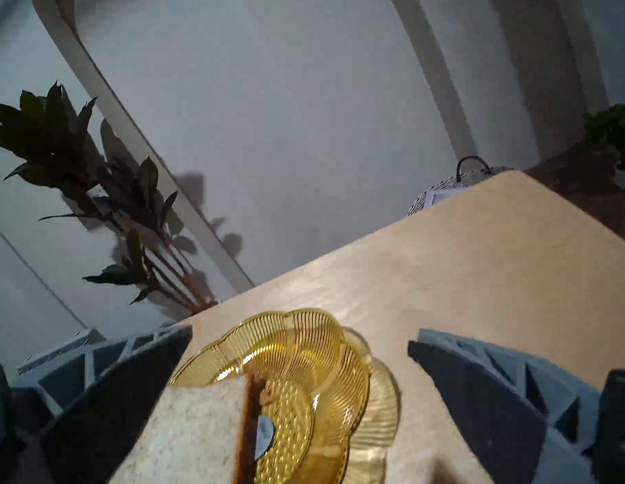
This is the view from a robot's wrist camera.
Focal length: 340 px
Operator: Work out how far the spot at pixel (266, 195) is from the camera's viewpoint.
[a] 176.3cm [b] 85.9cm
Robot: a
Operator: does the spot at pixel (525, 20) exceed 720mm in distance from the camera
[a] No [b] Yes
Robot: b
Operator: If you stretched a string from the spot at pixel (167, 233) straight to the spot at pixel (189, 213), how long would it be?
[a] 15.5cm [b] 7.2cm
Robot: a
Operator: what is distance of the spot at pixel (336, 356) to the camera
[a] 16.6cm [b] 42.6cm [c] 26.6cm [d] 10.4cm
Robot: c
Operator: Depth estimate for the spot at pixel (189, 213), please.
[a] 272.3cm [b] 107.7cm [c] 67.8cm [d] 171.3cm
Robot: d
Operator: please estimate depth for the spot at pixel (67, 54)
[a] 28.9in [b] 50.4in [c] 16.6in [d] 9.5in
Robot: b
